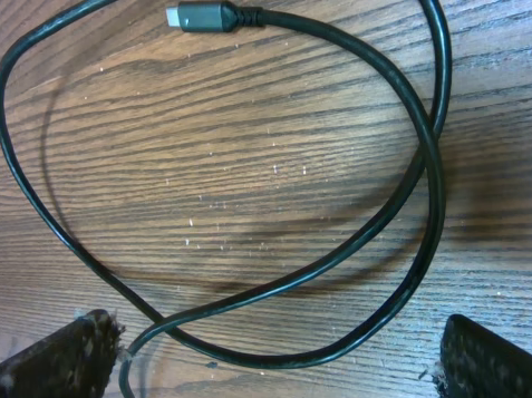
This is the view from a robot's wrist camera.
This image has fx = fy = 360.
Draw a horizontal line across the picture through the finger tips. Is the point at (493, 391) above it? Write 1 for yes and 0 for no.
0.
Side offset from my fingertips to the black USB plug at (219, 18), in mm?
Maybe 25 mm to the left.
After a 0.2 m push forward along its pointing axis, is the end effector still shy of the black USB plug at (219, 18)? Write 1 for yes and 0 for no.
0
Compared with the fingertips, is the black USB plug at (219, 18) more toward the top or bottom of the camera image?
The black USB plug at (219, 18) is closer to the top edge than the fingertips.
